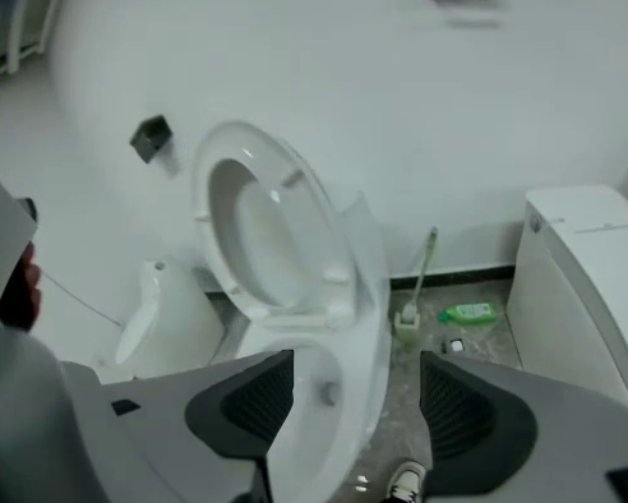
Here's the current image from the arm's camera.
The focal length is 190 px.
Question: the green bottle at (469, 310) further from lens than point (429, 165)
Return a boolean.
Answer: true

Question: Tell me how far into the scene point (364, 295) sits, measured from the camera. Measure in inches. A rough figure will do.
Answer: Estimated at 16 inches.

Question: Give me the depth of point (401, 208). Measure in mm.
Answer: 600 millimetres.

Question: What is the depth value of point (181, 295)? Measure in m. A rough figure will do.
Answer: The camera is 0.94 metres from point (181, 295).

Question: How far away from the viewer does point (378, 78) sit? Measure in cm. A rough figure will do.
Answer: Maybe 38 centimetres.

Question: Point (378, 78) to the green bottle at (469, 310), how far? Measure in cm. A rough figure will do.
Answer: I get 84 centimetres.

